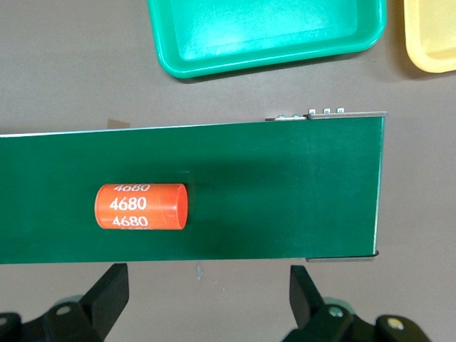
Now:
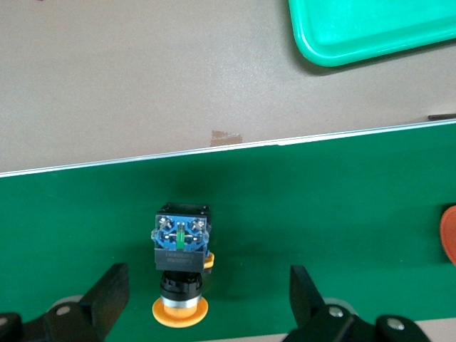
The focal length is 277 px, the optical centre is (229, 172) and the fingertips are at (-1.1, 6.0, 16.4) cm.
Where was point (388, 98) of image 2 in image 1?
[235, 103]
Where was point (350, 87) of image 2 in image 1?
[206, 94]
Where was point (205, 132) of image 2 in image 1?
[103, 119]
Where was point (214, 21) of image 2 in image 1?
[107, 38]
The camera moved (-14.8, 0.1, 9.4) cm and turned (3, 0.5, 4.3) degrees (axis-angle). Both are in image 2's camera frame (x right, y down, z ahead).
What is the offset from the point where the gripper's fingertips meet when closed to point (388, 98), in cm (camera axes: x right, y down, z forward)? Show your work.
Match in image 1: (235, 103)
Lens distortion: small
With the camera's turn undone = (235, 103) rotated by (-3, -0.5, -4.3) degrees = (228, 118)
Shift in x = 228 - 388 = -160 px
Pixels from centre = 228 - 229 = -1 px
Depth = (focal length * move right - pixels from centre * move ahead) / shift = (277 * (-14.8) - (-1) * 9.4) / (-160) = (-4099.6 - (-9.4)) / (-160) = -4090.2 / (-160) = 25.6 cm
Right of the camera ~ 14.9 cm
Down from the camera ~ -6.9 cm
Offset = (right, down, depth) - fingertips = (14.9, -6.9, 25.6) - (-1.1, 6.0, 16.4) = (16.0, -12.9, 9.2) cm
Between the fingers? no
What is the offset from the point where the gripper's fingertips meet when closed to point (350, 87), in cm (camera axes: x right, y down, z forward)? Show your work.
Match in image 1: (206, 94)
Lens distortion: small
With the camera's turn undone = (206, 94) rotated by (-3, -0.5, -4.3) degrees = (199, 111)
Shift in x = 199 - 350 = -151 px
Pixels from centre = 199 - 229 = -30 px
Depth = (focal length * move right - pixels from centre * move ahead) / shift = (277 * (-14.8) - (-30) * 9.4) / (-151) = (-4099.6 - (-282)) / (-151) = -3817.6 / (-151) = 25.3 cm
Right of the camera ~ 11.2 cm
Down from the camera ~ -7.8 cm
Offset = (right, down, depth) - fingertips = (11.2, -7.8, 25.3) - (-1.1, 6.0, 16.4) = (12.3, -13.8, 8.9) cm
Between the fingers? no
